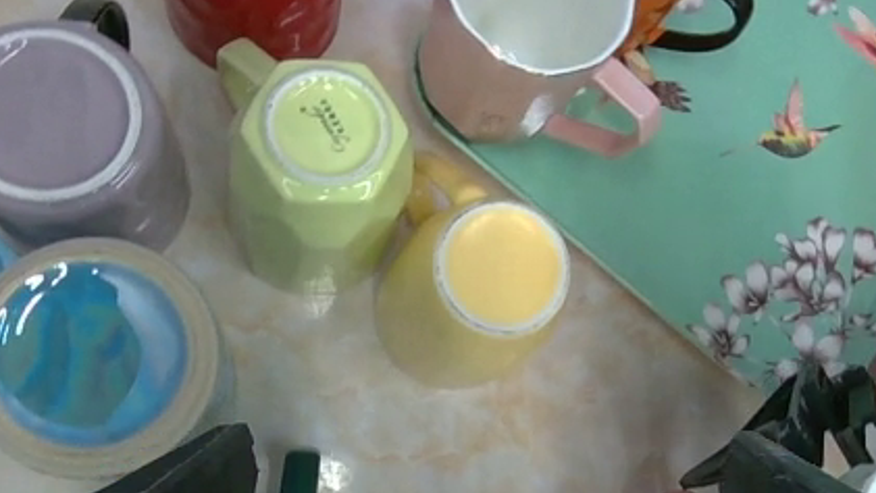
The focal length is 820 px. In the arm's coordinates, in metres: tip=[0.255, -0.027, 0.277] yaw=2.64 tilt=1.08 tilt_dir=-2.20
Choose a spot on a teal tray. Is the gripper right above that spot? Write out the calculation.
Teal tray: at (841, 161)
Where the gripper would land: (368, 490)
Error right in the image ≈ 0.277 m
Error up in the image ≈ 0.196 m
Image right, in the arm's axes = (cos(yaw), sin(yaw)) = (cos(2.64), sin(2.64)) = (-0.877, 0.481)
Image up, in the arm's axes = (-sin(yaw), cos(yaw)) = (-0.481, -0.877)
Move = error right * image right + error up * image up = 0.277 * (-0.877, 0.481) + 0.196 * (-0.481, -0.877) = (-0.337, -0.039) m
New position = tip + move = (0.255, -0.027) + (-0.337, -0.039) = (-0.082, -0.066) m
Length of the move = sqrt((-0.337)^2 + (-0.039)^2) = 0.339 m
Lined up (within 0.02 m)? 0.339 >= 0.02, so no
